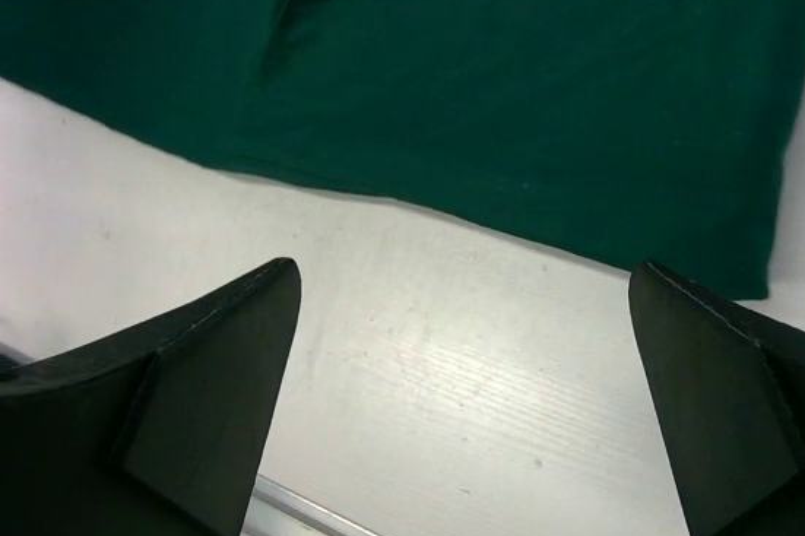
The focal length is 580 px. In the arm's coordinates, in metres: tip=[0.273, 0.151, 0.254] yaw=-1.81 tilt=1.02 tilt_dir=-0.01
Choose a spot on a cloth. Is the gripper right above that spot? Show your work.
Cloth: pixel (544, 43)
Where the gripper would land: (590, 258)
Gap right in the image ≈ -0.018 m
Gap up in the image ≈ 0.133 m
Image right, in the arm's axes = (cos(yaw), sin(yaw)) = (cos(-1.81), sin(-1.81)) = (-0.237, -0.972)
Image up, in the arm's axes = (-sin(yaw), cos(yaw)) = (0.972, -0.237)
Move = gap right · image right + gap up · image up = -0.018 · (-0.237, -0.972) + 0.133 · (0.972, -0.237) = (0.134, -0.014) m
New position = tip + move = (0.273, 0.151) + (0.134, -0.014) = (0.407, 0.137) m
Distance to move = √(0.134² + (-0.014)²) = 0.135 m
Lined up (within 0.02 m)? 0.135 ≥ 0.02, so no
